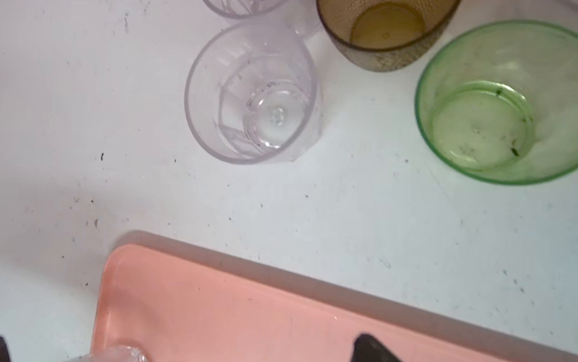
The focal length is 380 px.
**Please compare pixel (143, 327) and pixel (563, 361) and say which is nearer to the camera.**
Pixel (563, 361)

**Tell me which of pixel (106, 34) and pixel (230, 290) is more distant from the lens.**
Pixel (106, 34)

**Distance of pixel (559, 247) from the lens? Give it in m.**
0.276 m

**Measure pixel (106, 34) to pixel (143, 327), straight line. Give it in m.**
0.282 m

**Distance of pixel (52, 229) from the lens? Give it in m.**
0.364 m

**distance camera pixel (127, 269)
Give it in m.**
0.337 m

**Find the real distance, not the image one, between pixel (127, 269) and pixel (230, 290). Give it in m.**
0.105 m

